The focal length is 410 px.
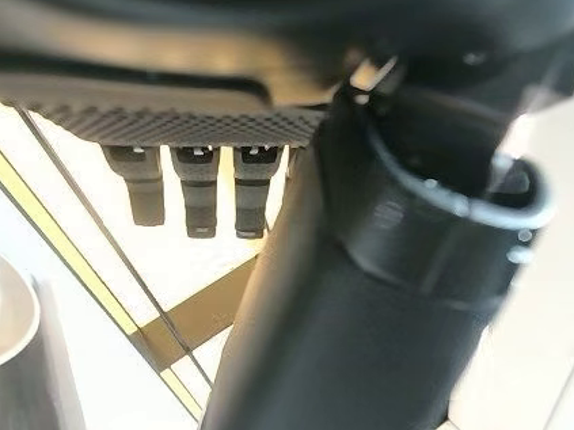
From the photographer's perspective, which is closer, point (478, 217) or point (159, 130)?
point (478, 217)

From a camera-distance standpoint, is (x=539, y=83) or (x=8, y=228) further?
(x=8, y=228)

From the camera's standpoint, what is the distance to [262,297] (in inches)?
2.43

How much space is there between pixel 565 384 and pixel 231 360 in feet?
3.485

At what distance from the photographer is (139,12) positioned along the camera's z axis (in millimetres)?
46

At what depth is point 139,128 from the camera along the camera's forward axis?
73 mm

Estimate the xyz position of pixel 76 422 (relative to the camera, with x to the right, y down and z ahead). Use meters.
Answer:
(-0.159, 0.157, 0.288)

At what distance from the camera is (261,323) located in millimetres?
61

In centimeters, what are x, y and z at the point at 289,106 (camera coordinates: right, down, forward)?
(0.0, -1.6, 6.4)

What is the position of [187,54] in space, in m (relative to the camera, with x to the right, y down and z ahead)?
(-0.012, -0.019, 0.052)

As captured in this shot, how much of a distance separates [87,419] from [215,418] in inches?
11.60

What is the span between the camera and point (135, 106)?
0.064 m

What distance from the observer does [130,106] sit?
64mm

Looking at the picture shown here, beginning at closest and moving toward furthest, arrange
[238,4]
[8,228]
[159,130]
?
[238,4] < [159,130] < [8,228]

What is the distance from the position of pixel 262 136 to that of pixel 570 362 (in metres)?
1.018

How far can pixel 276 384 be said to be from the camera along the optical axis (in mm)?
59

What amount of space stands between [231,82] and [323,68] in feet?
0.039

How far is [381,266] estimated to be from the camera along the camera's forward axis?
0.052m

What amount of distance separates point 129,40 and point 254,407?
2.09 inches

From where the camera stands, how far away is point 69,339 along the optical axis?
37.2cm

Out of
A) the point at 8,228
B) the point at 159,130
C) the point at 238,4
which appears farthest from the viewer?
the point at 8,228

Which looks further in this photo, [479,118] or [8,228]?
[8,228]
